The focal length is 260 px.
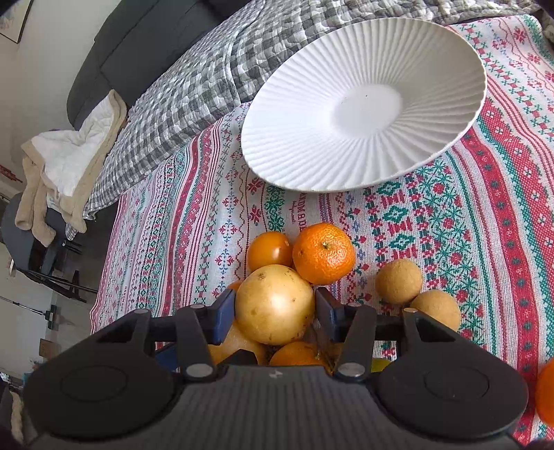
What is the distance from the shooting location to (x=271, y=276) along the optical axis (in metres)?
0.14

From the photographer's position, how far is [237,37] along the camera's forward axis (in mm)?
329

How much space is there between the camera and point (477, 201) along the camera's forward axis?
114mm

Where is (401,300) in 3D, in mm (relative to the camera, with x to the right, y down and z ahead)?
(64, 33, 117)

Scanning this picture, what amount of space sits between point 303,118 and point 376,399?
0.22 meters

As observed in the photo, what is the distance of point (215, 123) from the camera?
0.33 metres

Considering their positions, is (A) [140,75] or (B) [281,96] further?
(A) [140,75]

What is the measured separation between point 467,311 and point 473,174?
3.07 inches

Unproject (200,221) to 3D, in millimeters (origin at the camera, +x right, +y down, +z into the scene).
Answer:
(-80, -15, 267)

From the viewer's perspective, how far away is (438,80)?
135mm

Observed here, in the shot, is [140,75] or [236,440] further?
[140,75]

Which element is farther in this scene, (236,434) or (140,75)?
(140,75)

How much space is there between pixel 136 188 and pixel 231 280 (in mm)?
389

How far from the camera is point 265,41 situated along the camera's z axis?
0.27 metres

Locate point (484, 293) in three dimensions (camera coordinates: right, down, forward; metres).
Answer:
(0.108, 0.030, 0.098)

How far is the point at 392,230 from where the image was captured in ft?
0.48

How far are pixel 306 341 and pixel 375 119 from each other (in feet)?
0.56

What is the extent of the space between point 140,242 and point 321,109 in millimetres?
312

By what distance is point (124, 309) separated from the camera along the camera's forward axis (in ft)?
1.05

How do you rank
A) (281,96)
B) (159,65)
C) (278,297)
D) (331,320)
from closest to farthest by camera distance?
(331,320) < (278,297) < (281,96) < (159,65)

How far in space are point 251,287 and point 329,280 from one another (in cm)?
4.5

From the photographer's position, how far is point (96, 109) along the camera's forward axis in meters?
0.87

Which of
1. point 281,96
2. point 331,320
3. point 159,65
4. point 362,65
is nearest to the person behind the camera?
point 331,320
